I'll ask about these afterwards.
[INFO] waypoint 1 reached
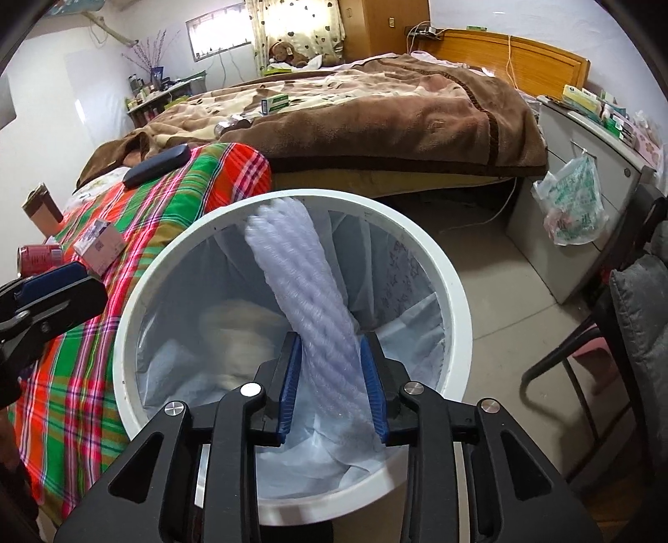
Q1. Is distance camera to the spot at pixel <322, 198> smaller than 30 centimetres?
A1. yes

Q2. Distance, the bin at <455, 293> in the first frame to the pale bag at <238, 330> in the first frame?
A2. 19.7 centimetres

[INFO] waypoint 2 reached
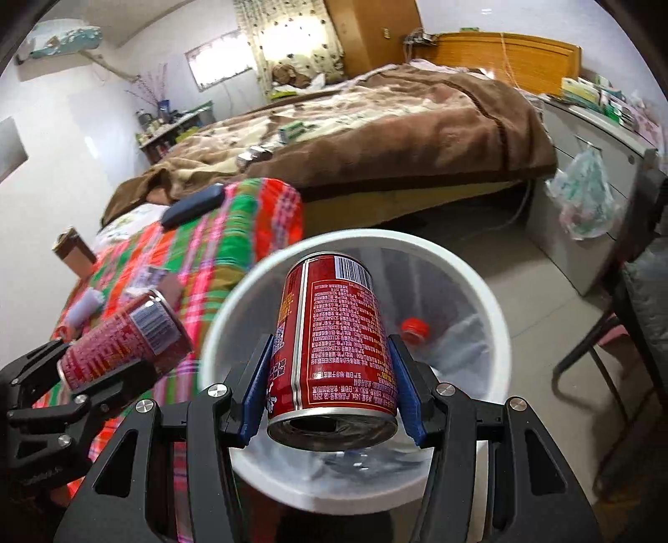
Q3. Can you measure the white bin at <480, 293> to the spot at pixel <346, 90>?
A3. 162.1 centimetres

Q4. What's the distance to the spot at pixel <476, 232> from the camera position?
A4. 86.5 centimetres

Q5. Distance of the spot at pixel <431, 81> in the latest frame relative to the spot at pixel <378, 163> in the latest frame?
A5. 76.9 centimetres

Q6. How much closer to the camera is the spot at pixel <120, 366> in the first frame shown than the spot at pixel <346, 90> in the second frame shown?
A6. 116.8 centimetres

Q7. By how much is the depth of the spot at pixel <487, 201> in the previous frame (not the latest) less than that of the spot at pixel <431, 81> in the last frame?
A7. 15.2 centimetres

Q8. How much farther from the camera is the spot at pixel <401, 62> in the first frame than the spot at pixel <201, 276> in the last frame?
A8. 81.0 centimetres

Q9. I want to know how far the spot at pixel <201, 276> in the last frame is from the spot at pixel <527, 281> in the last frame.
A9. 90.8 centimetres

